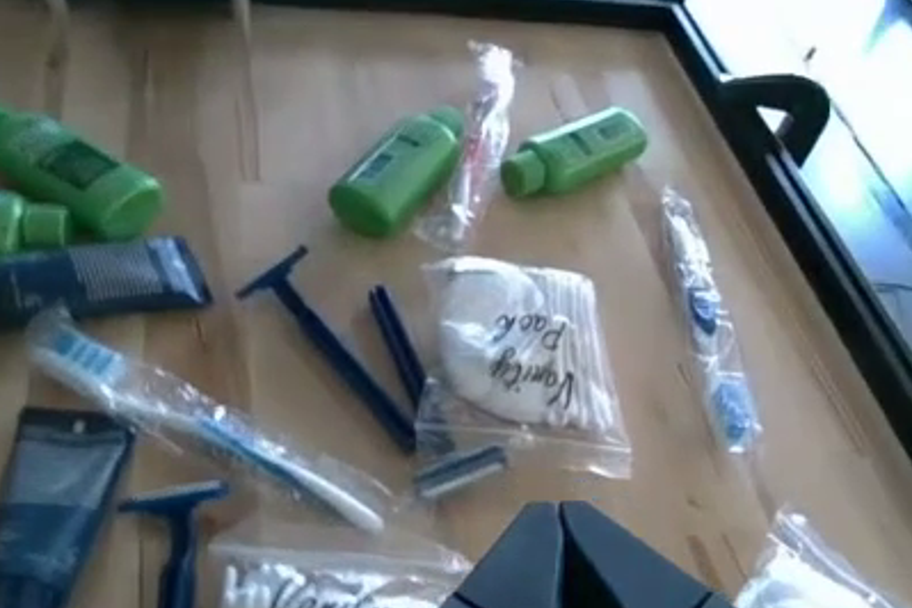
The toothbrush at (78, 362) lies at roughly 0.30 metres from the camera.
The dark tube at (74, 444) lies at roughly 0.29 metres from the camera.
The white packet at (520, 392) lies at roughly 0.33 metres from the camera.
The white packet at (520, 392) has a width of 0.08 metres.
